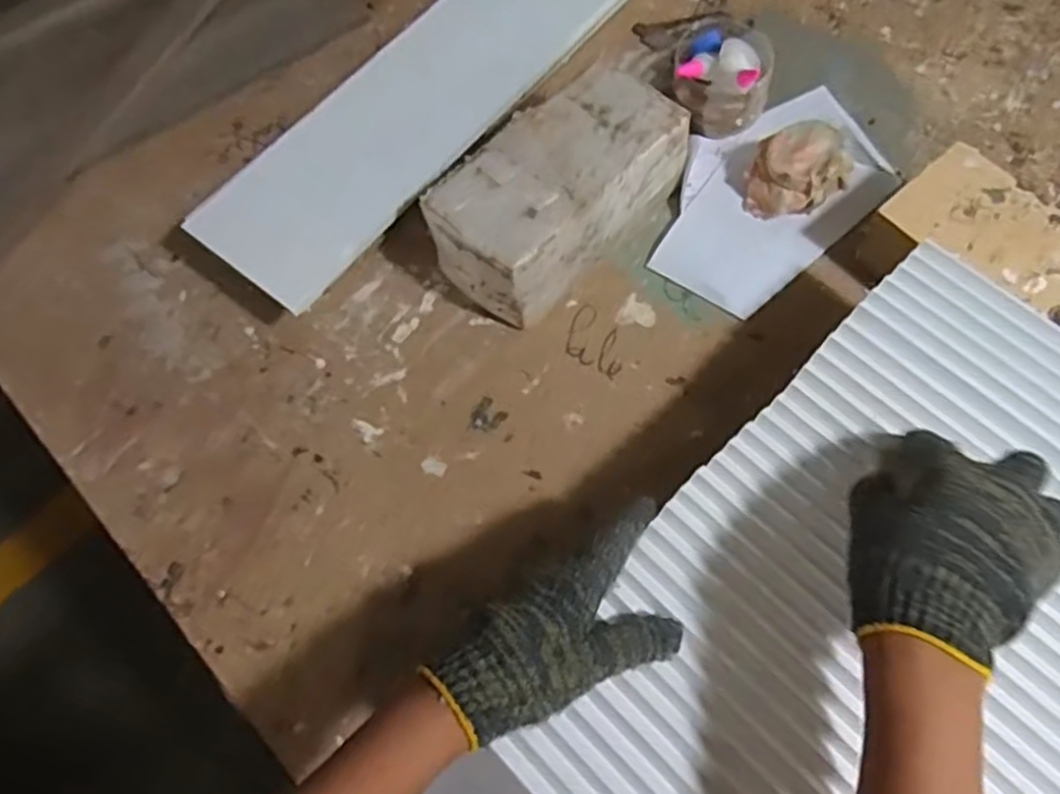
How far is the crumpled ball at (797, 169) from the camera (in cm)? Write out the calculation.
Edge pixels: (748, 169), (852, 169)
Physical size: about 9.5 cm
Apparent size = 852 - 748 = 104 px
Focal length: about 760 px
Distance = focal length * physical size / apparent size = 760 * 9.5 / 104 = 69.4 cm
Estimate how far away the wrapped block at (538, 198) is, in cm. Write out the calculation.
Edge pixels: (451, 286), (655, 89)
Physical size: about 25.0 cm
Apparent size = sqrt((655 - 451)^2 + (286 - 89)^2) = 284 px
Distance = focal length * physical size / apparent size = 760 * 25.0 / 284 = 66.9 cm
